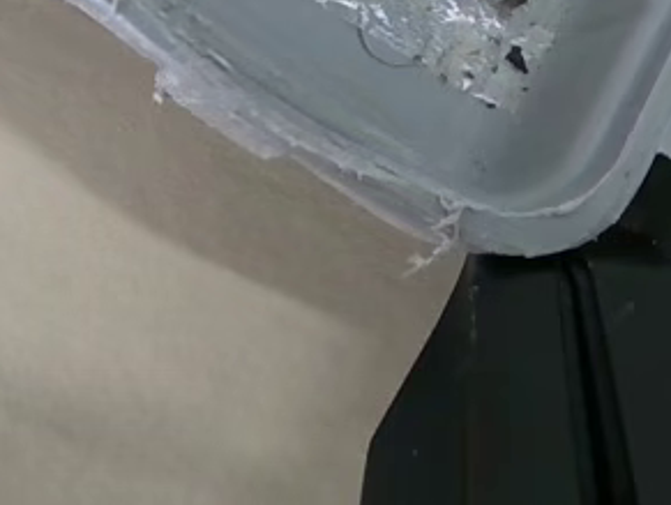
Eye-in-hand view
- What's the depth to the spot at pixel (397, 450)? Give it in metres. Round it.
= 0.07
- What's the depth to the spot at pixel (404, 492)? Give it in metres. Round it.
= 0.06
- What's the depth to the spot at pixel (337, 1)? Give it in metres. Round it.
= 0.09
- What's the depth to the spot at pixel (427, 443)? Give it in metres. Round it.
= 0.07
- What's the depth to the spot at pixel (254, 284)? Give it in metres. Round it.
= 0.10
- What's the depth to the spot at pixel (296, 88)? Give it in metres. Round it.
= 0.08
